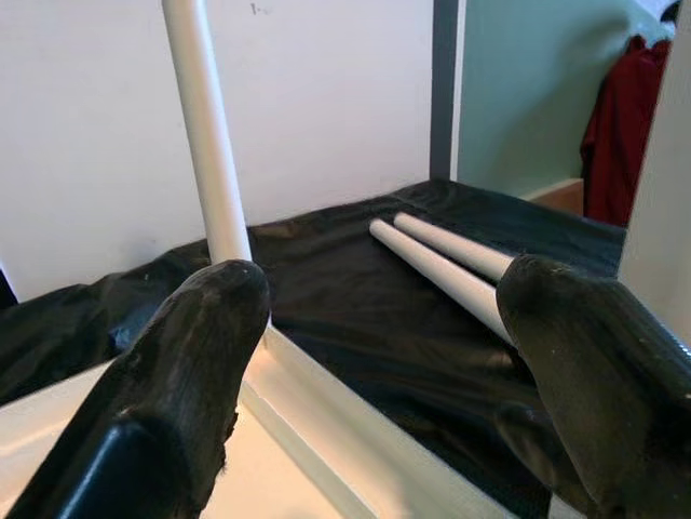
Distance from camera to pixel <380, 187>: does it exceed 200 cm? No.
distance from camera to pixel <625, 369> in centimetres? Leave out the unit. 6.3
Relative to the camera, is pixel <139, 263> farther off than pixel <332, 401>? Yes.
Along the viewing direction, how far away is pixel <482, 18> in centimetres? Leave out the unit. 93.3
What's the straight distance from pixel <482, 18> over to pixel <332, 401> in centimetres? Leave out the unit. 90.9
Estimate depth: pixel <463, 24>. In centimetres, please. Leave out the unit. 90.3
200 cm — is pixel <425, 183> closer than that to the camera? Yes.
